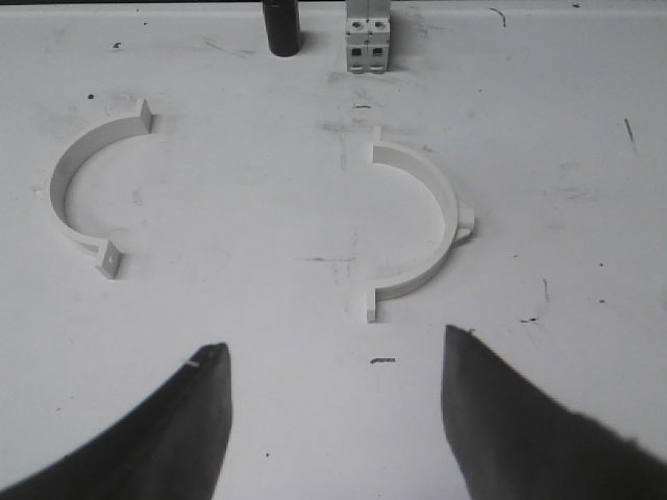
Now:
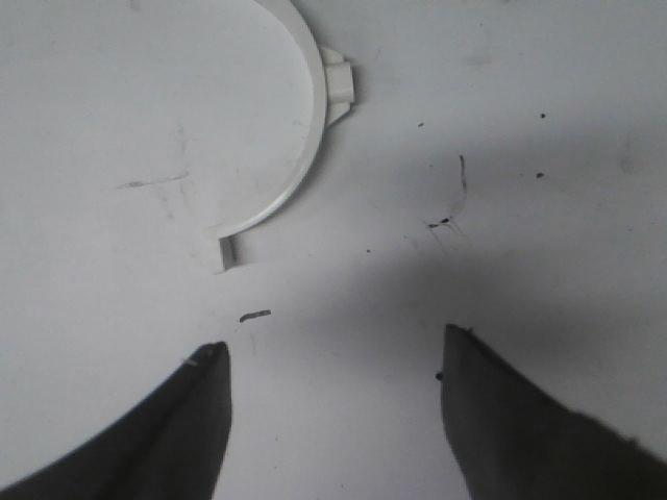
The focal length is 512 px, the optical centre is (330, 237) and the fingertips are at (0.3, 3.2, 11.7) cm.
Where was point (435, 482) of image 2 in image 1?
out of view
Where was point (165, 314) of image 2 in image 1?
[316, 346]
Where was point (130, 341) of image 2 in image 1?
[287, 362]
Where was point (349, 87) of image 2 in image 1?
[472, 220]
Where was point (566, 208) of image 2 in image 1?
[624, 327]
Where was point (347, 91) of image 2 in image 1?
[471, 222]
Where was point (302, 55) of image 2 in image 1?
[439, 206]
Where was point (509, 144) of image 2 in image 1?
[578, 278]
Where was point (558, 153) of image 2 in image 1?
[614, 289]
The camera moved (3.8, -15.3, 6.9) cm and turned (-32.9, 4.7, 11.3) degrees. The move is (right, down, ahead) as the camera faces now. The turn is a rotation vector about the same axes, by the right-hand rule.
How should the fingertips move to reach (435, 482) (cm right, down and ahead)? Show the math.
Same point in image 1: out of view, so can't triangulate
Depth: about 25.3 cm
Right of the camera = (x - centre x) * depth / focal length = (435 - 330) * 25.3 / 512 = 5.2 cm
Down from the camera = (y - centre y) * depth / focal length = (482 - 237) * 25.3 / 512 = 12.1 cm
From the fingertips = (right, down, depth) - fingertips = (5.2, 12.1, 25.3) - (0.3, 3.2, 11.7) = (4.9, 8.9, 13.6) cm
Would closing now pinch that exact spot? no
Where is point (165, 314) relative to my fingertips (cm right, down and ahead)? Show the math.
Same point in image 1: (316, 346)
Lens distortion: small
Without the rotation = (316, 346) rotated by (32.9, -4.7, -11.3) degrees = (263, 49)
Shift in y = 49 - 314 = -265 px
Pixels from centre = 49 - 237 = -188 px
Depth = (focal length * move down - pixels from centre * move ahead) / shift = (512 * (-15.3) - (-188) * 6.9) / (-265) = (-7833.6 - (-1297.2)) / (-265) = -6536.4 / (-265) = 24.7 cm
Right of the camera = (x - centre x) * depth / focal length = (165 - 330) * 24.7 / 512 = -8.0 cm
Down from the camera = (y - centre y) * depth / focal length = (314 - 237) * 24.7 / 512 = 3.7 cm
From the fingertips = (right, down, depth) - fingertips = (-8.0, 3.7, 24.7) - (0.3, 3.2, 11.7) = (-8.3, 0.5, 13.0) cm
Would closing now pinch that exact spot? no
